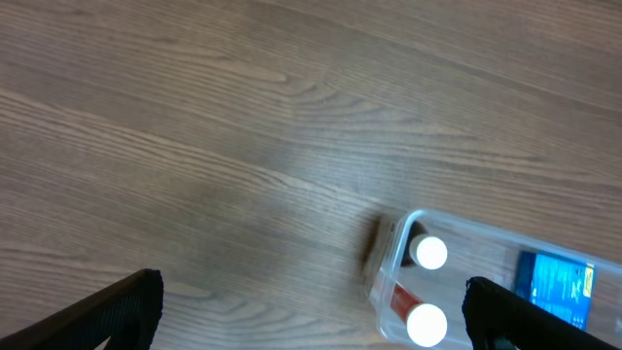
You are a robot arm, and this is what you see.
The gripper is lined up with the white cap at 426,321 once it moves 9.6 cm right and 15.3 cm down.
